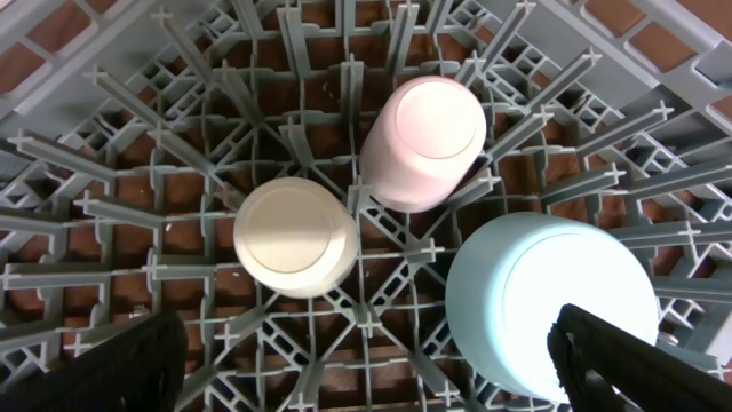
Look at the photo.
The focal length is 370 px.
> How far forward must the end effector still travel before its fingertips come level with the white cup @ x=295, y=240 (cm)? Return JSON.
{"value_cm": 9.1}
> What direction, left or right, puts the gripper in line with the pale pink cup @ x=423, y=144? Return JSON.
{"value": "right"}
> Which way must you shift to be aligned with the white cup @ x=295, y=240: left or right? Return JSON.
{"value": "left"}
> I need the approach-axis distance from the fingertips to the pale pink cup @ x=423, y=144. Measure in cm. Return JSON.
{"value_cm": 12.4}
